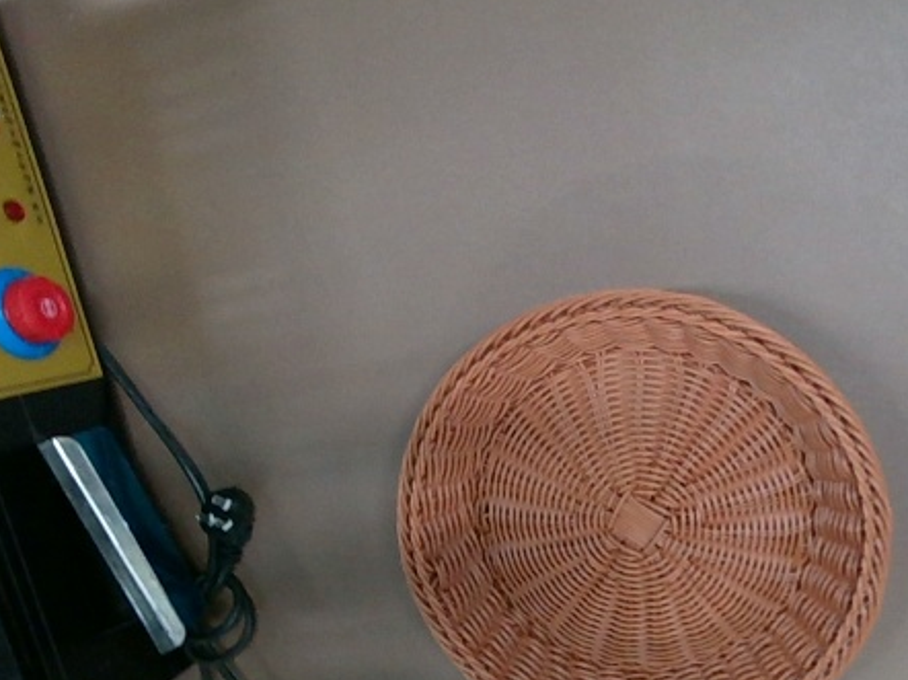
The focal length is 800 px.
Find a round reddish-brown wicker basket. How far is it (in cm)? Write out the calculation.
Position in the image: (648, 518)
Endpoints: (409, 577), (878, 463)
Apparent size = √((878 - 409)² + (577 - 463)²) = 483 px
True size ≈ 29.0 cm
Distance from the camera = focal length × true size / apparent size = 800 × 29.0 / 483 = 48.0 cm
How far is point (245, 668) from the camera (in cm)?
62.8
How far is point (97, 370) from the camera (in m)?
0.561
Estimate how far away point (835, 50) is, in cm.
43.6
